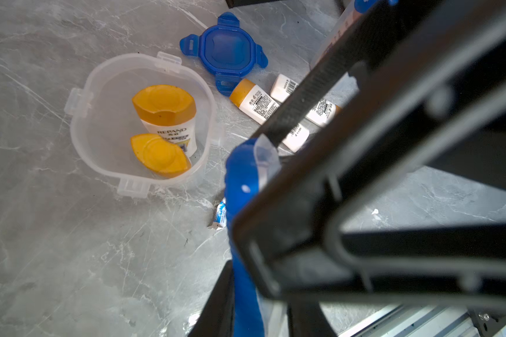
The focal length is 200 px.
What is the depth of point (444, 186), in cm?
36.2
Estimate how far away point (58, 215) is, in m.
0.21
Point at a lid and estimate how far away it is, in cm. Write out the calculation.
Pixel: (226, 48)
Opposite edges: (205, 30), (244, 76)
Span in the image = sqrt((244 - 205)^2 + (76 - 30)^2) = 60 px
Actual span ≈ 8.7 cm
Depth = focal length * actual span / span in the image = 200 * 8.7 / 60 = 29.0 cm
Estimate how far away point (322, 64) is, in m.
0.08
